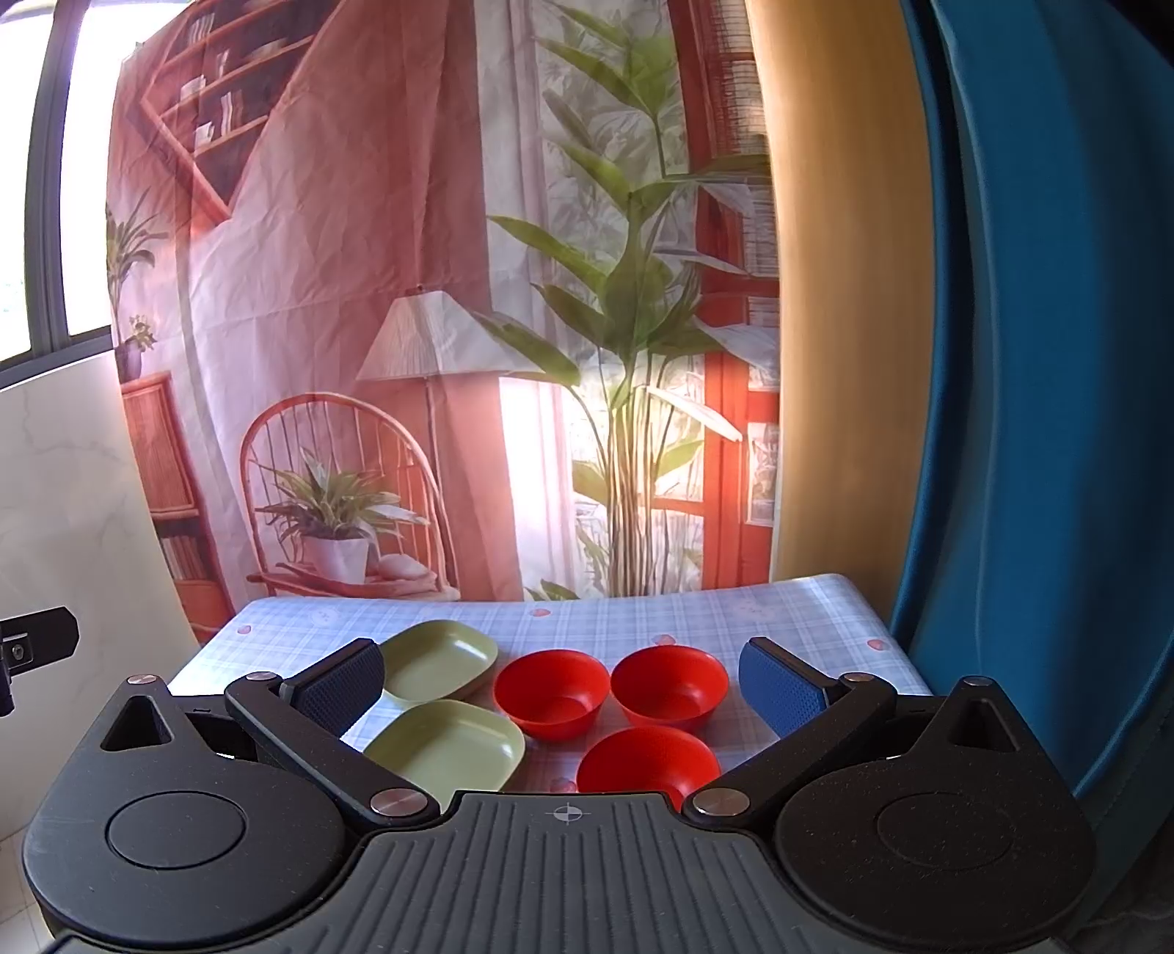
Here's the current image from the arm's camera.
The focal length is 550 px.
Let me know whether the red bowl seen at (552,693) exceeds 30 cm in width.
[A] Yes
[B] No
[B] No
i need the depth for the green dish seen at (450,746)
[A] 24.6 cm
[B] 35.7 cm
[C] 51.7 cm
[C] 51.7 cm
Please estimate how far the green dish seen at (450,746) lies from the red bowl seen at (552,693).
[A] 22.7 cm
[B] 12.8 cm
[B] 12.8 cm
